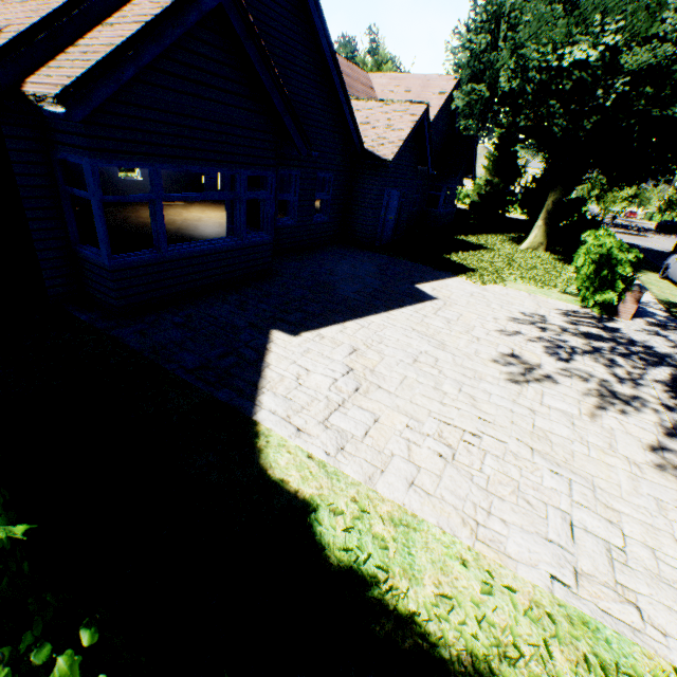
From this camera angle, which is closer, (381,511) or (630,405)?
(381,511)

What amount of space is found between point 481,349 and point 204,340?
211 inches

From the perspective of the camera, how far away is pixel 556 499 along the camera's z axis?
149 inches

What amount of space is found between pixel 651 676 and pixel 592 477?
203cm

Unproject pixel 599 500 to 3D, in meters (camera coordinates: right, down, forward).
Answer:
(2.97, 1.85, 3.86)

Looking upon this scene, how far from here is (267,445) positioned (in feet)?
12.9

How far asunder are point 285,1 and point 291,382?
9.29 meters

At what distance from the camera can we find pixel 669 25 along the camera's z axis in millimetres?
11797

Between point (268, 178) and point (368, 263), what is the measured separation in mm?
4664

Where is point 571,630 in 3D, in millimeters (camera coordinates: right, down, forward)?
(1813, 2273, 2631)

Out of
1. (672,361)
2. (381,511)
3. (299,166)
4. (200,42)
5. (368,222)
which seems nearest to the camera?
(381,511)

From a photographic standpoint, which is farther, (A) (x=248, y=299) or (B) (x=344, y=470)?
(A) (x=248, y=299)

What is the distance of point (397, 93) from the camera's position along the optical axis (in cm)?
1877

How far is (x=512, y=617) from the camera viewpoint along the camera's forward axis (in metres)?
2.70

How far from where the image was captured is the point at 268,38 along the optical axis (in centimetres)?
809

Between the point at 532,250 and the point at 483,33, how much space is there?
10.2 meters

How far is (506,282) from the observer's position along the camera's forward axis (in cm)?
1171

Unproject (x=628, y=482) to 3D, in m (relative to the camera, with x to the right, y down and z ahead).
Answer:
(3.57, 1.78, 4.16)

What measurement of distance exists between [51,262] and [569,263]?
64.4ft

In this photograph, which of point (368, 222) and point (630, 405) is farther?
point (368, 222)

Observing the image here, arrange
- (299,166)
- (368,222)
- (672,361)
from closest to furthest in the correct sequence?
(672,361) < (299,166) < (368,222)

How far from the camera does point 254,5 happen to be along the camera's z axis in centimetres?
752

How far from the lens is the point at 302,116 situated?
9914mm
